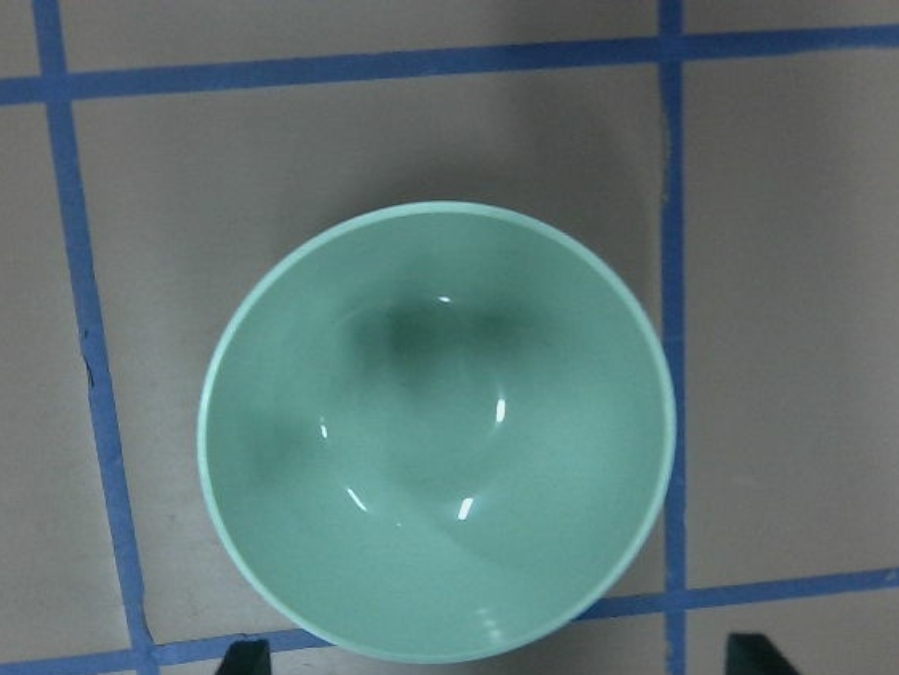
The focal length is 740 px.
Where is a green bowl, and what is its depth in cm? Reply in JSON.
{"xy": [436, 412], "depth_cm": 30.7}
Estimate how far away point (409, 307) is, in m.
0.294
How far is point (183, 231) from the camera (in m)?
0.298
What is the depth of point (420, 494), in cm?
31.1
